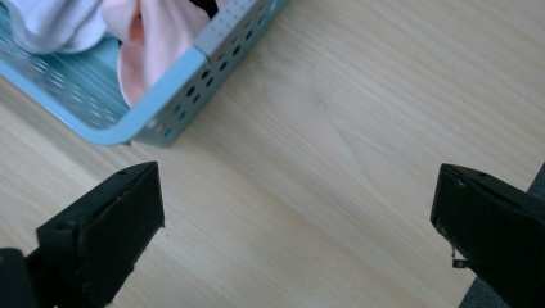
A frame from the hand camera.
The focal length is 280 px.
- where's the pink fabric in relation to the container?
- the pink fabric is inside the blue basket.
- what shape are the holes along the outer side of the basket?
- they're small rounded ovals.
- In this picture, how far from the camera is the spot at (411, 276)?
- 205 millimetres
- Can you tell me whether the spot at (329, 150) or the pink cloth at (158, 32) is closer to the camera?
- the pink cloth at (158, 32)
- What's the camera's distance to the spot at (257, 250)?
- 206 millimetres
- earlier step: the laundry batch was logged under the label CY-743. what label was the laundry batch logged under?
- the laundry batch was logged under CY-743.
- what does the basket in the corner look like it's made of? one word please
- plastic
